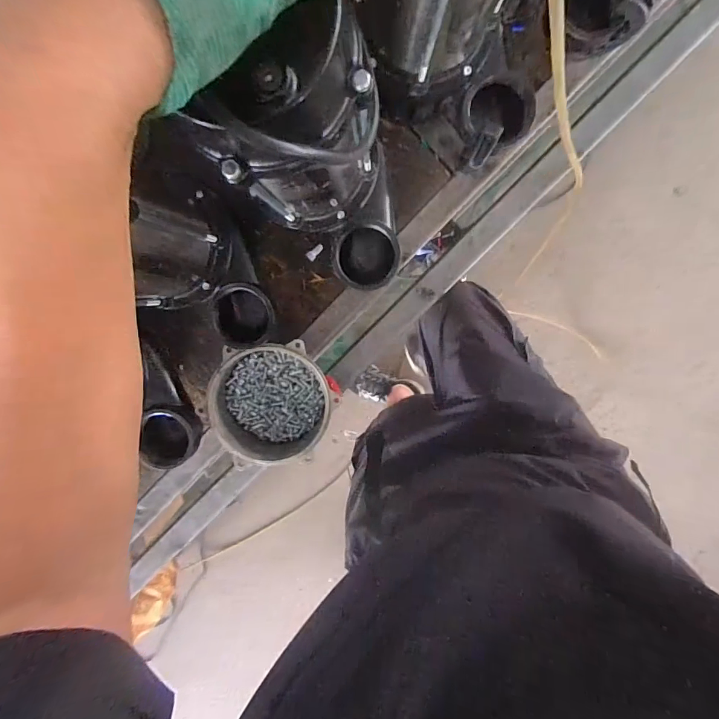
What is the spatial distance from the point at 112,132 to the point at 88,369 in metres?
0.091

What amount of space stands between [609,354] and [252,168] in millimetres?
1641

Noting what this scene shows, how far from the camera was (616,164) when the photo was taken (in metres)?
1.270

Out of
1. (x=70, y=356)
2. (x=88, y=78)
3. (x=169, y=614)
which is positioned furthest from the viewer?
(x=169, y=614)

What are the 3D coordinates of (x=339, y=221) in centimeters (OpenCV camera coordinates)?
(-2.2, -15.2, 45.4)

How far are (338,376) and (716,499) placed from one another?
1629mm

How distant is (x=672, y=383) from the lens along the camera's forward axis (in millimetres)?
1458

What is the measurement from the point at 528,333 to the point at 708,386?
1.937ft

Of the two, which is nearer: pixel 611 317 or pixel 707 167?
pixel 707 167

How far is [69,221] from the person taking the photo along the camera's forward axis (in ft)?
0.460

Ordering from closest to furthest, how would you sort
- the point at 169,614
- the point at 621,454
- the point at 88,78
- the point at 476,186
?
the point at 88,78, the point at 621,454, the point at 476,186, the point at 169,614

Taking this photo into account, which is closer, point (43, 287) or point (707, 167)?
point (43, 287)

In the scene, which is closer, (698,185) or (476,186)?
(476,186)

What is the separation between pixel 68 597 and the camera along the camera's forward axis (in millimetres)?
201

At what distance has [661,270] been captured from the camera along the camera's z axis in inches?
53.35

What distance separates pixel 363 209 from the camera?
1.487 feet

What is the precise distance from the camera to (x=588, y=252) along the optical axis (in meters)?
1.427

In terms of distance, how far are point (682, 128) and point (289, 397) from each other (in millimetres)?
1340

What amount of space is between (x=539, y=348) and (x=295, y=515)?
1159 millimetres

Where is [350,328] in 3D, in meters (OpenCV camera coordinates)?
(-0.013, -0.043, 0.573)

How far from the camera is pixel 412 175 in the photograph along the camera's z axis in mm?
530

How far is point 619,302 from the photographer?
1.463 m

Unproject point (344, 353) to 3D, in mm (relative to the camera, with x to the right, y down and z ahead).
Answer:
(-21, -8, 577)
